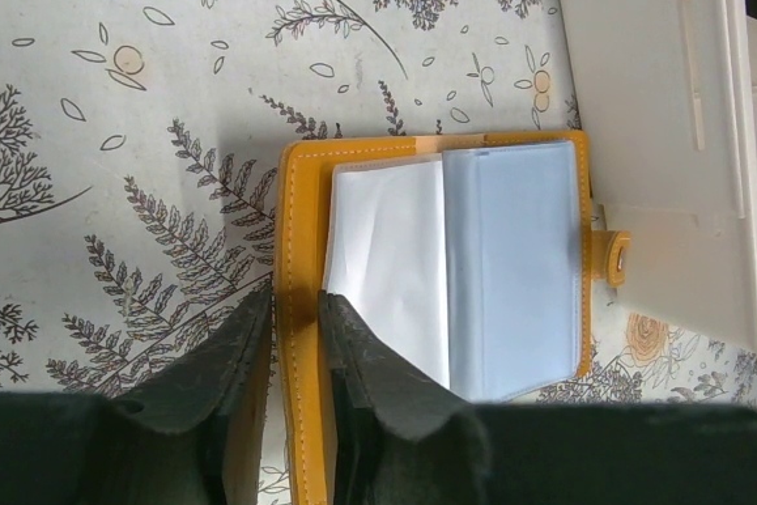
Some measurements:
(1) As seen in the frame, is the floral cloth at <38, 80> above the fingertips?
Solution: Yes.
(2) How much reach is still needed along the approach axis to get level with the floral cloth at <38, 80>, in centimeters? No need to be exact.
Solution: Roughly 3 cm.
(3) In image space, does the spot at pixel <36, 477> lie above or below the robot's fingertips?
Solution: Below.
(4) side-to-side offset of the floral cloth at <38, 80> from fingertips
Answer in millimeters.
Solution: Left 61 mm.
